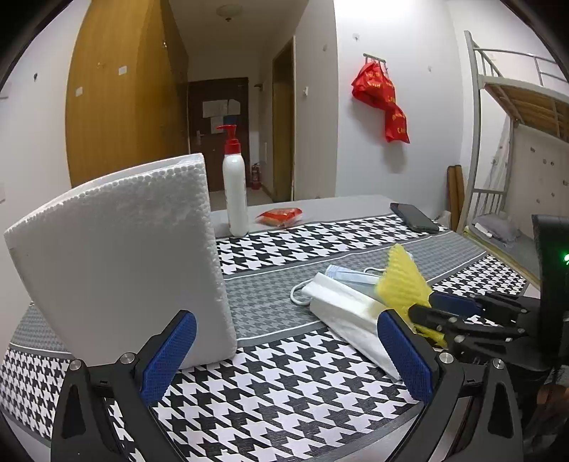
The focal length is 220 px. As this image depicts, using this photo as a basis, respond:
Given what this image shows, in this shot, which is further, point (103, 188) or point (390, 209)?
point (390, 209)

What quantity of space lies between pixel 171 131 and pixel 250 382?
8.352 feet

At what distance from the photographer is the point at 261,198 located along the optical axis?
3212mm

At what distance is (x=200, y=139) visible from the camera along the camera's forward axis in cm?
320.1

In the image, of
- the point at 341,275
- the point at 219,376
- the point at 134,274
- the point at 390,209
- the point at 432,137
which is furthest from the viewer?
the point at 432,137

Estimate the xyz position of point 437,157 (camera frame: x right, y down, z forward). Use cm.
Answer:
(141.7, -84.1, 155.7)

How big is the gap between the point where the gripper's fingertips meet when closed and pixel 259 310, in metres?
0.113

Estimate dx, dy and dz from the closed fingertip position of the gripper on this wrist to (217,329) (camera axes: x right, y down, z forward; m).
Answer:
(-0.051, 0.027, 0.020)

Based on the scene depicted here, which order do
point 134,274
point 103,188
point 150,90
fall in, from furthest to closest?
point 150,90 > point 134,274 > point 103,188

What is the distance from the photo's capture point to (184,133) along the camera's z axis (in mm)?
2733

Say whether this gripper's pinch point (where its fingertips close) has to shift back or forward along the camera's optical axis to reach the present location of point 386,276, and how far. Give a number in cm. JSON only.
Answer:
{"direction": "forward", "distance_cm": 2.5}

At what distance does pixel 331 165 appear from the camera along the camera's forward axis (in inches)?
55.54

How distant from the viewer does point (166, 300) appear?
0.124 metres

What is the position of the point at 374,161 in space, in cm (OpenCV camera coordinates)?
(63.5, -62.0, 140.2)

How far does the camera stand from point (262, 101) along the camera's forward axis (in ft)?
9.408

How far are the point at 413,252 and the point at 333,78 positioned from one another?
1368 millimetres

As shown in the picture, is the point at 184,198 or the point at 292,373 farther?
the point at 292,373

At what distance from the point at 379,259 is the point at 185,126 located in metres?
3.618

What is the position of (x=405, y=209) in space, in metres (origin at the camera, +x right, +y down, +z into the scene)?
(0.307, -0.098, 0.500)

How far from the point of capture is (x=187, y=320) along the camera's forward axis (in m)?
0.098

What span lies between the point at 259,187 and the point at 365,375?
147.20 inches

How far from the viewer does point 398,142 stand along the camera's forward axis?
54.29 inches

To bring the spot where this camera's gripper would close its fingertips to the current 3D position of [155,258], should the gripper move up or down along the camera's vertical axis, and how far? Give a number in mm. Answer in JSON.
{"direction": "up", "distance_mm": 28}

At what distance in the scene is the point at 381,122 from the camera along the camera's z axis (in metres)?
1.268

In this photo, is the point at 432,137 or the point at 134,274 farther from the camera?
the point at 432,137

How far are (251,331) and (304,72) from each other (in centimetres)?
203.2

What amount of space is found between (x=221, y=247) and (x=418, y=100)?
1905mm
